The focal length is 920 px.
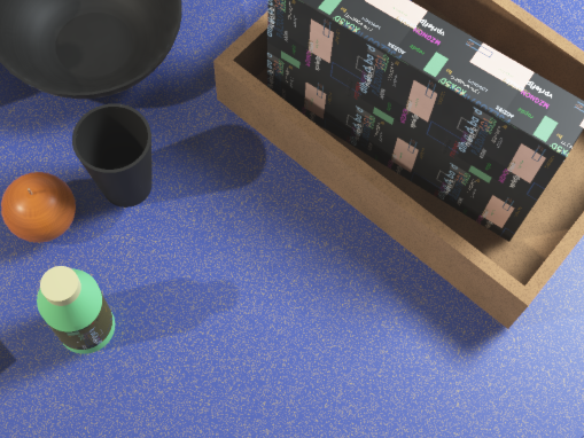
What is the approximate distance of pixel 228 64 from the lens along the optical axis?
90.1cm

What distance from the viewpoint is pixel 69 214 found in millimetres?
875

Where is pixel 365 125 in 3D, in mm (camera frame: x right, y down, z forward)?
(72, -92, 898)

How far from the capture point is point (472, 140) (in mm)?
803

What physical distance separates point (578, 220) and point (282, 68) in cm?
32.0

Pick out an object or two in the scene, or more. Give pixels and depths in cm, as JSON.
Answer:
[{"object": "bottle", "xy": [75, 310], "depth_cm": 77.3}, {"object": "box", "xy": [415, 91], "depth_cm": 79.4}, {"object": "cup", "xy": [114, 149], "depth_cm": 90.8}]

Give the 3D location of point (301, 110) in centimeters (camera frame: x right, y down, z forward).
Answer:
(1.0, -11.3, 95.6)

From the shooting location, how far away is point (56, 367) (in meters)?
0.86

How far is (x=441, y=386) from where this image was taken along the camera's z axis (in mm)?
859

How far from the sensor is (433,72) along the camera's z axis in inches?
30.09

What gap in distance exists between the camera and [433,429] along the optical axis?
84.4 centimetres

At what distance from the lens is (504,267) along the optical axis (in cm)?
90.4
